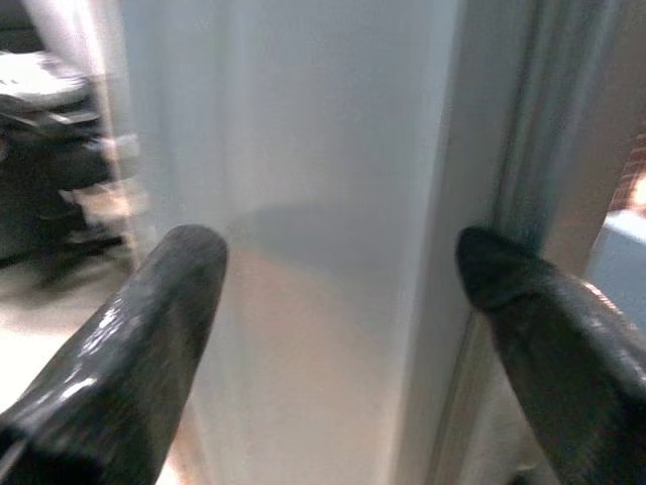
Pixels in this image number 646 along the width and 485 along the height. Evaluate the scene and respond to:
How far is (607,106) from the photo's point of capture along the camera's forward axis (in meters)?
0.078

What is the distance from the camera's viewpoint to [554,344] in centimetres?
6.8

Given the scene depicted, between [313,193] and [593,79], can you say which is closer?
[593,79]

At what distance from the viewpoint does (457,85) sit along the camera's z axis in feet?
0.272

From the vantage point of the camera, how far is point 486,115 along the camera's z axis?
84 millimetres

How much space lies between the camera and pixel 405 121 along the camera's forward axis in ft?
0.303

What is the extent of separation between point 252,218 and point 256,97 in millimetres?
34

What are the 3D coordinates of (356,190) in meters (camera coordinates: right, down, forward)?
(0.010, -0.012, 0.105)

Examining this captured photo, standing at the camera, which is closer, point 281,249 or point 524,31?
point 524,31

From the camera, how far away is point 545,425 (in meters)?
0.071

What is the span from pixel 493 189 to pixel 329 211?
0.042m

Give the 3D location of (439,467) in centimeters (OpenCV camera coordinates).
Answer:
(4.0, 7.7, 13.5)

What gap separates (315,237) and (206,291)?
0.042 meters

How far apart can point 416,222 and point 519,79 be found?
0.127ft

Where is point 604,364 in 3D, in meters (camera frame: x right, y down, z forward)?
(0.042, 0.019, 0.059)

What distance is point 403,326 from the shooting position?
0.384 ft

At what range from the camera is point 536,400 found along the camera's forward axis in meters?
0.073

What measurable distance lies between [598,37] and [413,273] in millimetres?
63

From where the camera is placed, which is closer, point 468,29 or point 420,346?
point 468,29

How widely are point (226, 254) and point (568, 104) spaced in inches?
3.07

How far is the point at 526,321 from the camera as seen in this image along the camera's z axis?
0.247 feet
